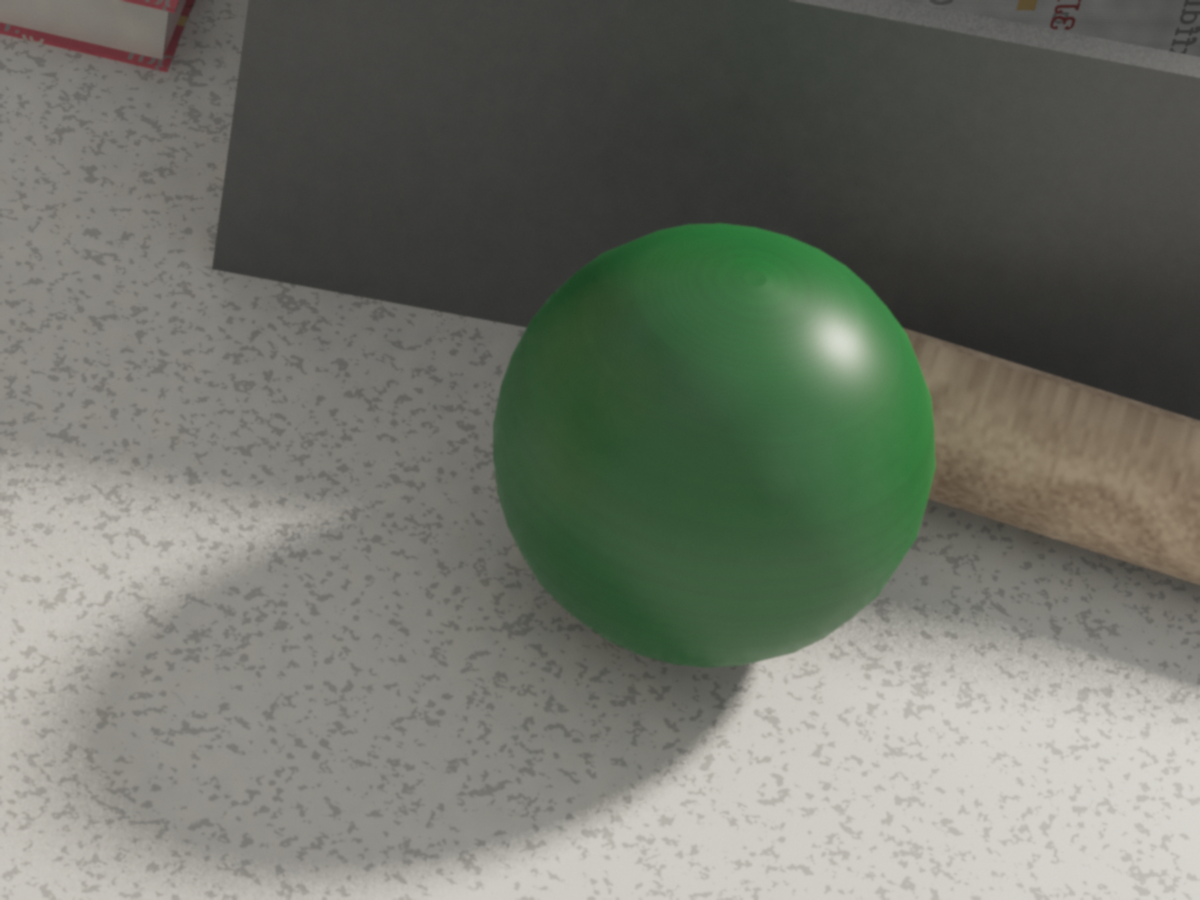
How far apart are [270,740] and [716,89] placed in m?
0.127

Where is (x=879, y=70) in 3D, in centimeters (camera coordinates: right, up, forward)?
(4.4, 5.9, 69.4)

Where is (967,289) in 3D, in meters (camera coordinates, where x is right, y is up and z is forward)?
(0.060, 0.026, 0.721)

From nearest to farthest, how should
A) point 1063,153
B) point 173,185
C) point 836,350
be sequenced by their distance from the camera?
point 836,350, point 1063,153, point 173,185

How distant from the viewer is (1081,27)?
80.0cm

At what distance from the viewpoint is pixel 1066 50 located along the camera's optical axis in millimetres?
688

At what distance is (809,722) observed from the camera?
67.9 cm

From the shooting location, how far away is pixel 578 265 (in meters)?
0.725

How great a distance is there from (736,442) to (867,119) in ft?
0.275

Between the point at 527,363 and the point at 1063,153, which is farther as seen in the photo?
the point at 1063,153

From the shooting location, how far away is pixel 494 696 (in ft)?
2.204

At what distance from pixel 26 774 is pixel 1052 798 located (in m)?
0.155

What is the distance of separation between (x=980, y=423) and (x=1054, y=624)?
3.4cm

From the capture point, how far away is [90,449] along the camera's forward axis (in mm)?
697

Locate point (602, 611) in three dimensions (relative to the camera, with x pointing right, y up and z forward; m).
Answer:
(0.000, -0.024, 0.656)

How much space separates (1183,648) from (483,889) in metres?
0.129

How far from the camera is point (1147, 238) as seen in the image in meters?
0.711

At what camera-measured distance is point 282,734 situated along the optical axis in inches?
25.94

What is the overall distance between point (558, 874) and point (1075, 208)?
0.143 metres

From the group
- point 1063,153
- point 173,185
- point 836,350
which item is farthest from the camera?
point 173,185

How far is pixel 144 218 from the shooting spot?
2.427 feet

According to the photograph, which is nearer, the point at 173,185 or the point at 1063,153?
the point at 1063,153
